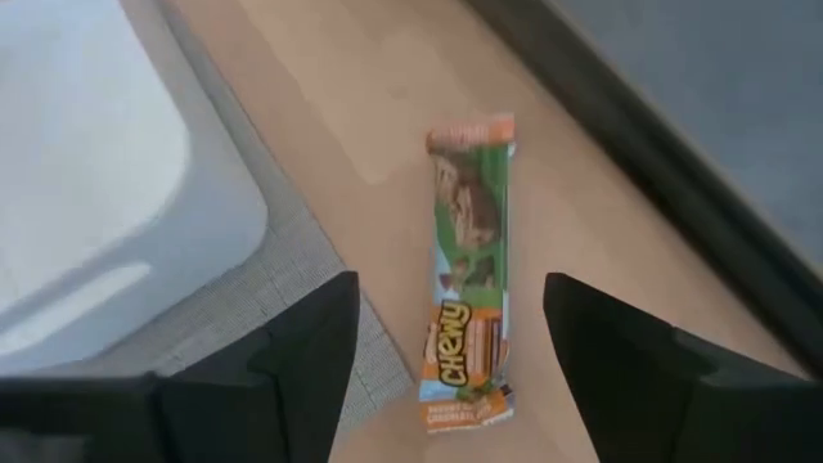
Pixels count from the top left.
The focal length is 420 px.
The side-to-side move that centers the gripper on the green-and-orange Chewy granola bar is 0.6 inches right.
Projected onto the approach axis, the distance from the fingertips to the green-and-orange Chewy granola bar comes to 2.5 inches.
